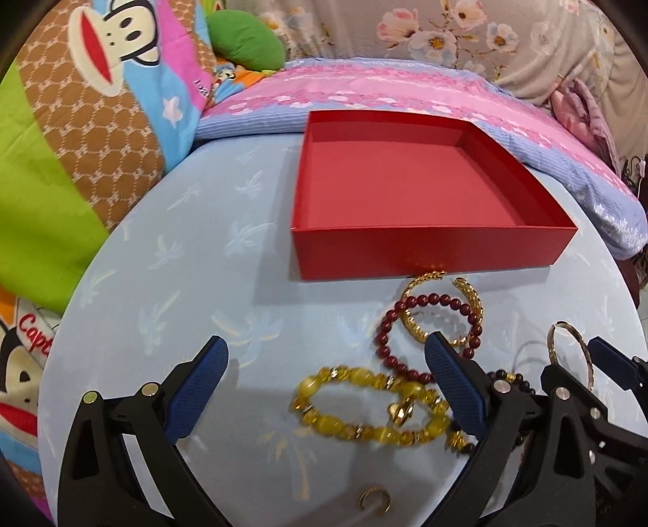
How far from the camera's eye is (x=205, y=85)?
368mm

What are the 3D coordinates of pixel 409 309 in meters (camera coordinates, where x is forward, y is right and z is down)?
(0.155, 0.056, 0.031)

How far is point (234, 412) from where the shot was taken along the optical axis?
0.119 metres

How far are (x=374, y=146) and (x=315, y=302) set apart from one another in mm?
238

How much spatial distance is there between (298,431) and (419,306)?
109 mm

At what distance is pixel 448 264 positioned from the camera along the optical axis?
0.160 m

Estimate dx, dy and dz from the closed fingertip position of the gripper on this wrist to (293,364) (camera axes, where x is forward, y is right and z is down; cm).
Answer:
(0.8, -1.8, 2.5)

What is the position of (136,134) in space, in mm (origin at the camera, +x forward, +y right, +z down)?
(222, -244, -166)

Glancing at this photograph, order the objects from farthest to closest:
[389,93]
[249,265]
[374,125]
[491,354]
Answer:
1. [389,93]
2. [374,125]
3. [249,265]
4. [491,354]

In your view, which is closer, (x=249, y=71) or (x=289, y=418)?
(x=289, y=418)

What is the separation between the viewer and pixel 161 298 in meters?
0.168

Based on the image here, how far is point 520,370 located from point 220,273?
0.764ft

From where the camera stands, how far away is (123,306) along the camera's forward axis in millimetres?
162

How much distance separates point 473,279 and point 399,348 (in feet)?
0.272

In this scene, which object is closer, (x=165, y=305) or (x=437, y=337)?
(x=437, y=337)

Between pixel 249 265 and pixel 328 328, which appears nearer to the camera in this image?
pixel 328 328

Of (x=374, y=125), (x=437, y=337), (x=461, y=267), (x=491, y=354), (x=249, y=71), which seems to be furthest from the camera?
(x=249, y=71)

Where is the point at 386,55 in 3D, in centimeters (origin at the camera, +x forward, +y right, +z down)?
(76.5, 26.7, -88.7)

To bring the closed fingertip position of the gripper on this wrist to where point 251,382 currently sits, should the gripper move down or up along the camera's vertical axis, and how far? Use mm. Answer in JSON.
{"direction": "down", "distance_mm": 36}

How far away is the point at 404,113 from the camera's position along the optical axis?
28.1cm

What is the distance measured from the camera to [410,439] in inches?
3.99

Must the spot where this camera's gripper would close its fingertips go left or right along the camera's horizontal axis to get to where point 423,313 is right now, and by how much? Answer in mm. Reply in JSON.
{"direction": "right", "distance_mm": 65}

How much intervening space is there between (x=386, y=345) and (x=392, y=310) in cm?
2.2

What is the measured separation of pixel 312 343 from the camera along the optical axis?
14.6 cm

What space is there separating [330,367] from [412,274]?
8.5 centimetres

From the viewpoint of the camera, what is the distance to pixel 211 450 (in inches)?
4.01

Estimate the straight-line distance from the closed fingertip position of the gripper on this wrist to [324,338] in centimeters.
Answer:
2.1
